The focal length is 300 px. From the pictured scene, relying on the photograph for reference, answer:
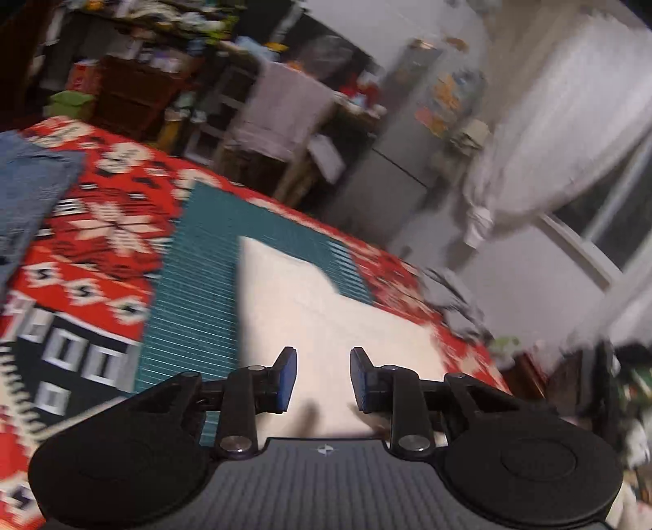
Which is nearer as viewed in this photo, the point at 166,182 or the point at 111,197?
the point at 111,197

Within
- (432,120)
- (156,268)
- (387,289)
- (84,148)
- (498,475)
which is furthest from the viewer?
(432,120)

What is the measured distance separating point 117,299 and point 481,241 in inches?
62.24

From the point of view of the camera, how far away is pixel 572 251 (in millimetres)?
1047

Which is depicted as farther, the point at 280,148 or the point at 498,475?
the point at 280,148

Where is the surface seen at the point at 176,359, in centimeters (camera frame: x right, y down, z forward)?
(-11.4, 5.7, 20.6)

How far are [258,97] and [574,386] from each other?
1.483m

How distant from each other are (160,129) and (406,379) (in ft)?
5.938

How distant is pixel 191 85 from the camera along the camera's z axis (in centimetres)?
125.9

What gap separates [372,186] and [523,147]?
36.21 inches

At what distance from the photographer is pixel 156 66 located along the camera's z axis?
112.3 centimetres

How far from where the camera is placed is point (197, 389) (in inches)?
3.38

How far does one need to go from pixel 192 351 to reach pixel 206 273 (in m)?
0.101

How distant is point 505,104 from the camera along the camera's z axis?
130.2cm

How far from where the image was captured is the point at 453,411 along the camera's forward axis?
79 millimetres

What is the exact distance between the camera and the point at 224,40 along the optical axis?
1047 millimetres

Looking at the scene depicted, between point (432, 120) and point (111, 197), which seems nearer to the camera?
point (111, 197)

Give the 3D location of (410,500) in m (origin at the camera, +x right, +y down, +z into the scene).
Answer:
(0.015, 0.039, 0.044)

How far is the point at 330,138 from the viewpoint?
1.605 m

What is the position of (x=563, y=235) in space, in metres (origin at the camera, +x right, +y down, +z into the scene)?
(1.105, -0.231, 1.085)

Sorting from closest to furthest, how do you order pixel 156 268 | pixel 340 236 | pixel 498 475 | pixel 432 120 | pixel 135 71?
1. pixel 498 475
2. pixel 156 268
3. pixel 340 236
4. pixel 135 71
5. pixel 432 120

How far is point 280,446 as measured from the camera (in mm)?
60

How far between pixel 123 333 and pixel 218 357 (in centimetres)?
8.1
